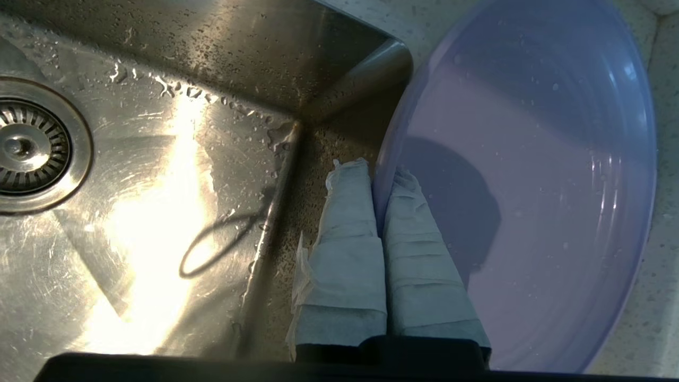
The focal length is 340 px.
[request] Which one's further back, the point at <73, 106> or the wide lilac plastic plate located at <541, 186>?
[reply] The point at <73, 106>
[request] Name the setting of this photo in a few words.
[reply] A metal sink and speckled countertop
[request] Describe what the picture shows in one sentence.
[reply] A gripper with pale wrapped fingers holds the rim of a lilac plastic dish beside a wet stainless steel sink with a round drain.
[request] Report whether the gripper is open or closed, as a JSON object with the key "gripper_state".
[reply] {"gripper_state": "closed"}
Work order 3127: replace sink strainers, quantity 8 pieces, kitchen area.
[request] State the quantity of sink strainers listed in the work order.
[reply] 8 pieces
